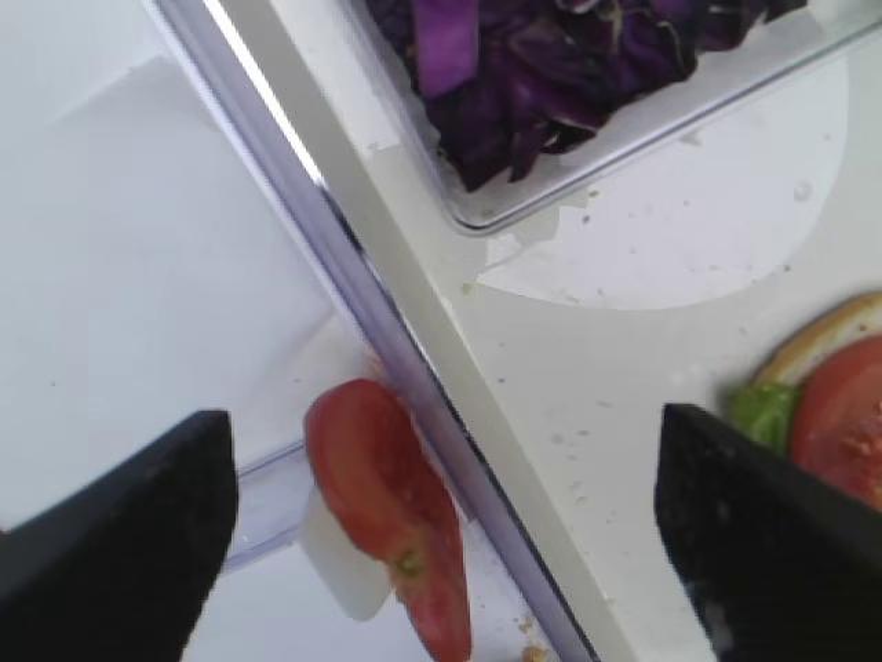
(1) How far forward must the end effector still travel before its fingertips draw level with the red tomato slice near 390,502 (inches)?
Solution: 2.0
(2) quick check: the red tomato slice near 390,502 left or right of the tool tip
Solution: left
